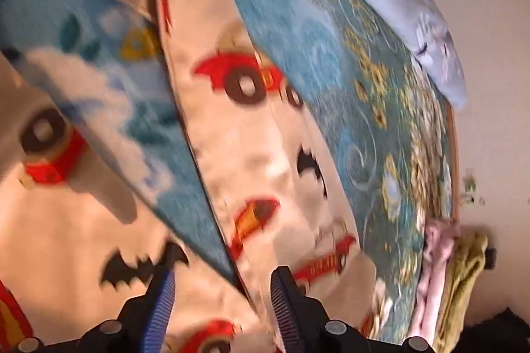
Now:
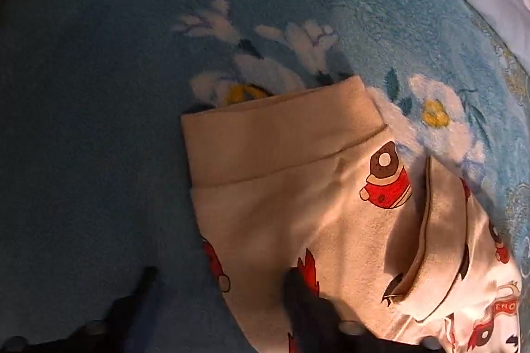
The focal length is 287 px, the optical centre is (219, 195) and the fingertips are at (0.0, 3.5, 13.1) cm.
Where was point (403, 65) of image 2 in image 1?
[93, 3]
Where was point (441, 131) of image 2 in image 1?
[153, 61]
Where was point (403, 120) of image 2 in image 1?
[86, 70]
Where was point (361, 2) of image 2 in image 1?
out of view
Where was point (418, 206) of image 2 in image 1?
[112, 165]
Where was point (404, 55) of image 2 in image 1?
out of view
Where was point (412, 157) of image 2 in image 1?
[97, 111]
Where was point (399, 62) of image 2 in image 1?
[86, 3]
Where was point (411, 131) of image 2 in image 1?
[99, 78]
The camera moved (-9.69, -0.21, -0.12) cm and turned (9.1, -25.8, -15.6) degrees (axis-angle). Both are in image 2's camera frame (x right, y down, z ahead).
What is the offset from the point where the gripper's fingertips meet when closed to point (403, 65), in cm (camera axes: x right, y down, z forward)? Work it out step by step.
Match in image 1: (93, 3)
Lens distortion: too large to triangulate
Estimated depth ~ 13.8 cm
Right of the camera ~ 11.5 cm
Down from the camera ~ -8.1 cm
Offset = (right, down, depth) - fingertips = (11.5, -8.1, 13.8) - (0.0, 3.5, 13.1) = (11.5, -11.6, 0.7) cm
Would the fingertips close on that exact spot? no
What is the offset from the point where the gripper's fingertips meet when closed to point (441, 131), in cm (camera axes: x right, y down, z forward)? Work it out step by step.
Match in image 1: (153, 61)
Lens distortion: too large to triangulate
Estimated depth ~ 14.1 cm
Right of the camera ~ 14.4 cm
Down from the camera ~ -4.1 cm
Offset = (right, down, depth) - fingertips = (14.4, -4.1, 14.1) - (0.0, 3.5, 13.1) = (14.4, -7.6, 1.0) cm
Would the fingertips close on that exact spot? no
